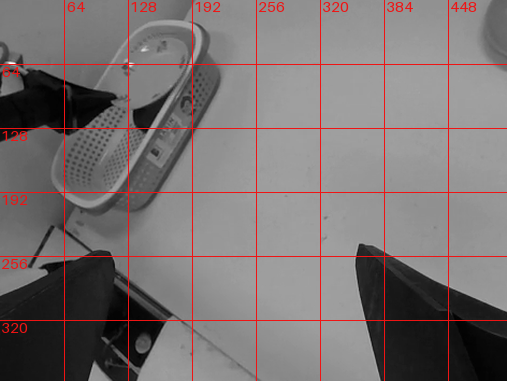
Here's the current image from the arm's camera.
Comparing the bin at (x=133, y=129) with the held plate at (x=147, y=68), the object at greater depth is the bin.
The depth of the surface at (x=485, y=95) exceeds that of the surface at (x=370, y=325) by 34 cm.
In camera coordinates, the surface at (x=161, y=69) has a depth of 69 cm.
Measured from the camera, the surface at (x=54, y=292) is 10 cm away.
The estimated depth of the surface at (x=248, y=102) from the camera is 68 cm.
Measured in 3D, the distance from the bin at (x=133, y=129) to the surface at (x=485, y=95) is 61 cm.
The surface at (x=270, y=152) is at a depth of 61 cm.
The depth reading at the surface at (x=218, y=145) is 68 cm.
